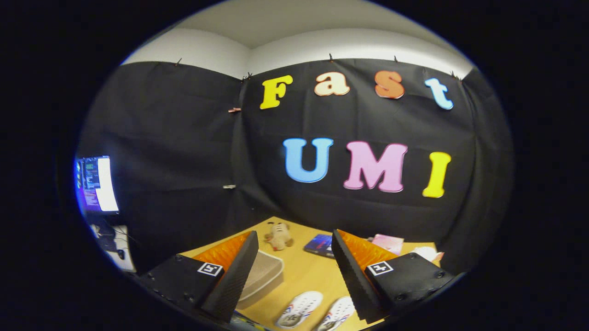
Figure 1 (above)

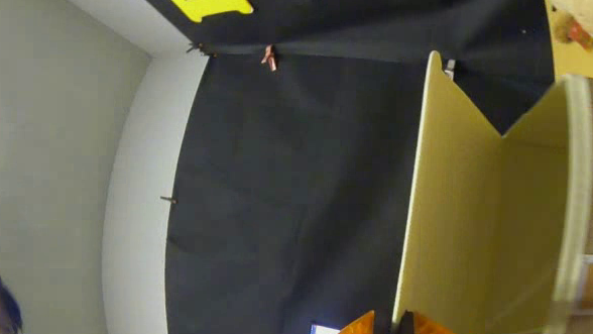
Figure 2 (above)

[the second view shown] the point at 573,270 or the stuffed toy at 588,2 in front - the point at 573,270
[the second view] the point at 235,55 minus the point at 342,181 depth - 395 mm
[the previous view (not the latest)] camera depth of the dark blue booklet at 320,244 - 657 mm
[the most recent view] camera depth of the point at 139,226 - 1902 mm
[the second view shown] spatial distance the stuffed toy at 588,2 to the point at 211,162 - 1383 mm
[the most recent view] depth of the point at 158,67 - 2131 mm
